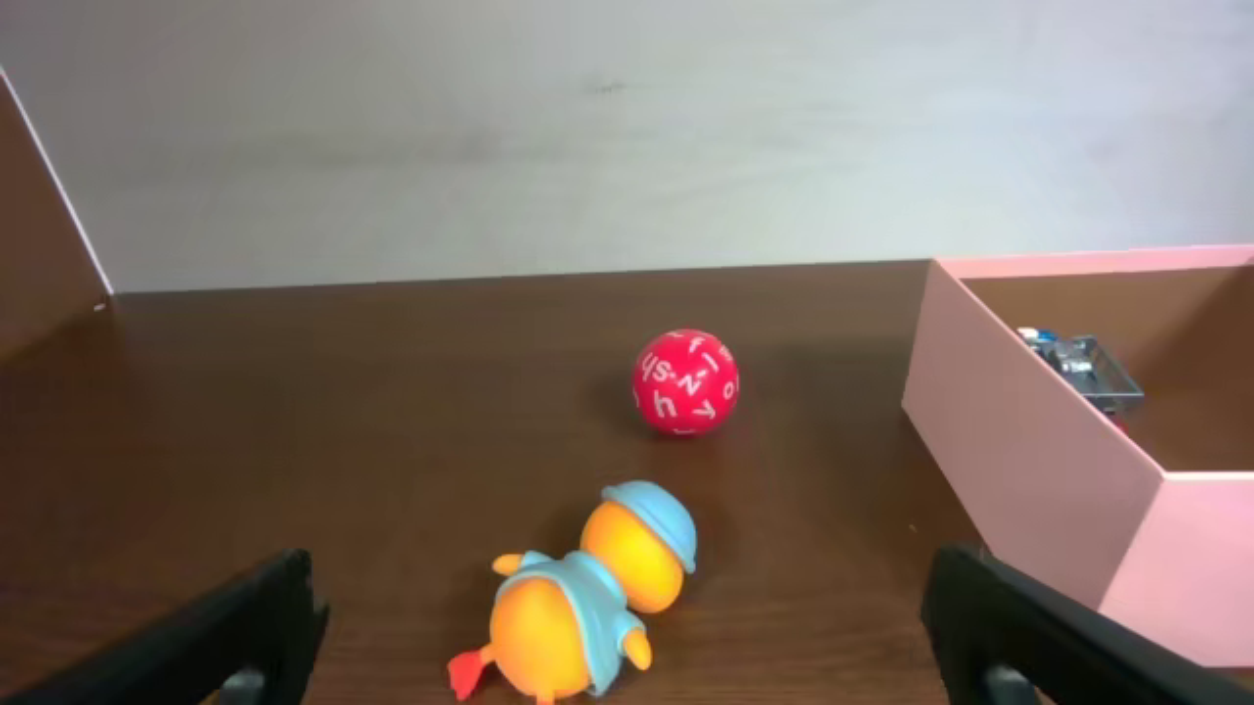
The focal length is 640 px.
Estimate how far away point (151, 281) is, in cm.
66.0
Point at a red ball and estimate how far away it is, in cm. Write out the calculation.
Location: (686, 375)
Edge pixels: (633, 381), (737, 381)
Span in the image = 737 - 633 = 104 px
Actual span ≈ 6.2 cm
Depth = focal length * actual span / span in the image = 640 * 6.2 / 104 = 38.2 cm
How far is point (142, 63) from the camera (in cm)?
55.6
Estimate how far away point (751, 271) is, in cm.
62.9
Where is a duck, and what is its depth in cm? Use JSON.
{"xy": [563, 623], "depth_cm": 23.9}
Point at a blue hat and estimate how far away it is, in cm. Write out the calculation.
Location: (651, 502)
Edge pixels: (623, 483), (695, 547)
Span in the image = sqrt((695 - 623)^2 + (547 - 483)^2) = 96 px
Actual span ≈ 4.3 cm
Depth = focal length * actual span / span in the image = 640 * 4.3 / 96 = 28.7 cm
